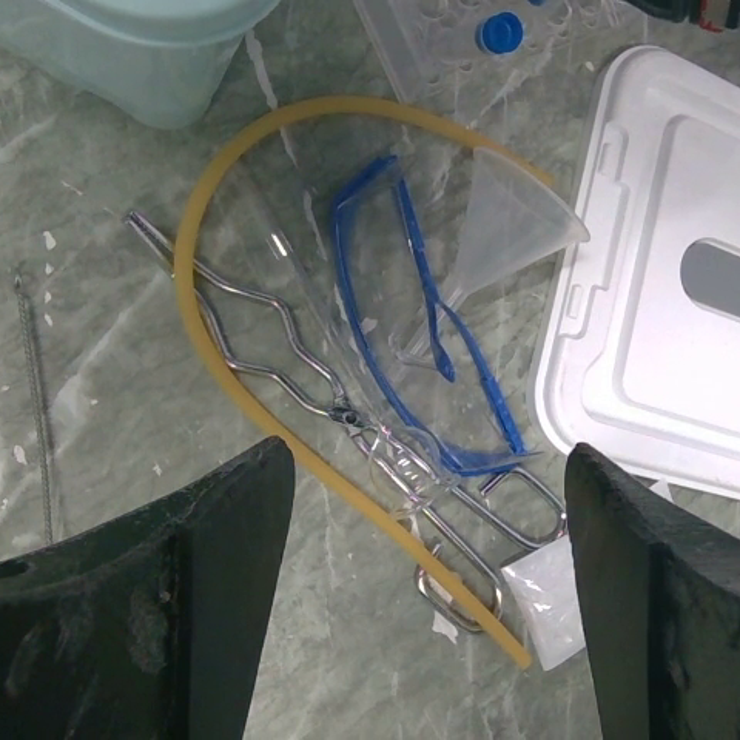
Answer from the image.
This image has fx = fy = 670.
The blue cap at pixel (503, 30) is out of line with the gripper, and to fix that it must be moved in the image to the left.
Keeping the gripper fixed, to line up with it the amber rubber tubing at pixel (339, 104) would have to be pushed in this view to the right.
